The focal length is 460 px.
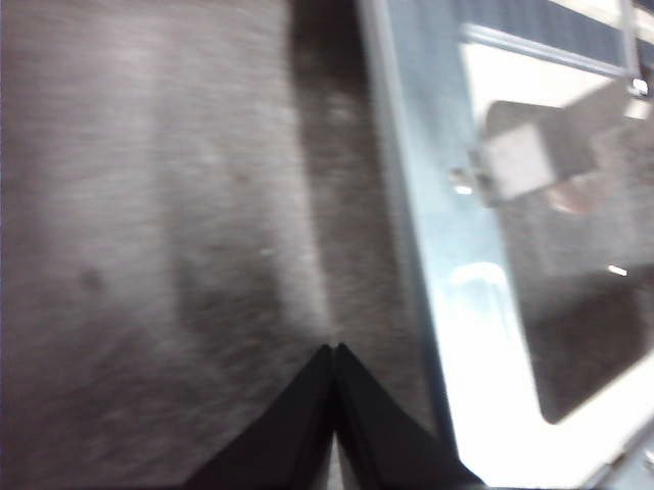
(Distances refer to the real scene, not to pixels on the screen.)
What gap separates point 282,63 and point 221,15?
2.1 centimetres

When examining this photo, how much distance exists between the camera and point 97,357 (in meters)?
0.099

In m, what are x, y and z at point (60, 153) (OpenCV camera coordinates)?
(-0.059, -0.020, 0.101)

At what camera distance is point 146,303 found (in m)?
0.107

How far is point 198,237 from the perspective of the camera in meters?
0.117

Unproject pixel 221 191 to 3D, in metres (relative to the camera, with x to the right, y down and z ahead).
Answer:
(-0.030, -0.014, 0.122)

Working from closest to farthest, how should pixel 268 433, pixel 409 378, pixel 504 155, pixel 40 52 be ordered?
pixel 268 433 → pixel 40 52 → pixel 409 378 → pixel 504 155

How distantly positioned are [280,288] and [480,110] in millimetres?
113

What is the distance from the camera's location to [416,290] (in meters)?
0.104

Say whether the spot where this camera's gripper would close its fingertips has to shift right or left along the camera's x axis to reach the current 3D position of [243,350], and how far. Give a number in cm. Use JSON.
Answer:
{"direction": "left", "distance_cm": 2.4}

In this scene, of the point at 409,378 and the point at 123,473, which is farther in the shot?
the point at 409,378

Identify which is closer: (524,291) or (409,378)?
(409,378)

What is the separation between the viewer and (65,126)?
0.103 m

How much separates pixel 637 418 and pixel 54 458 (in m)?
0.163

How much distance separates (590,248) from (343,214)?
0.153 m

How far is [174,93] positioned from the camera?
0.119 meters

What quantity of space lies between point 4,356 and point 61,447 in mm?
21

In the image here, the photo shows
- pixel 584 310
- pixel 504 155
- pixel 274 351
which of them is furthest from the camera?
pixel 584 310

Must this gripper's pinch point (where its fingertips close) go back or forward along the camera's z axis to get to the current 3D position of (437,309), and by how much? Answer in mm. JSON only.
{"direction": "back", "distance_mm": 21}

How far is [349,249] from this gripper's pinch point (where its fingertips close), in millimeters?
37

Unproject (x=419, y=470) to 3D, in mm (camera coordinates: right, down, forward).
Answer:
(12, 32, 67)

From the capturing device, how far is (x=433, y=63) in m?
0.112

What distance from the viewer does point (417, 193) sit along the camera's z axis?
103mm

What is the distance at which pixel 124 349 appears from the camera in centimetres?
10.2

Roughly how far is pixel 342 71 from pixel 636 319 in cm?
20.8

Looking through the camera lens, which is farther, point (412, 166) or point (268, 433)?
point (412, 166)

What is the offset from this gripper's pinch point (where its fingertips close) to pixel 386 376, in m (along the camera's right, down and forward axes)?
(0.015, 0.012, 0.024)
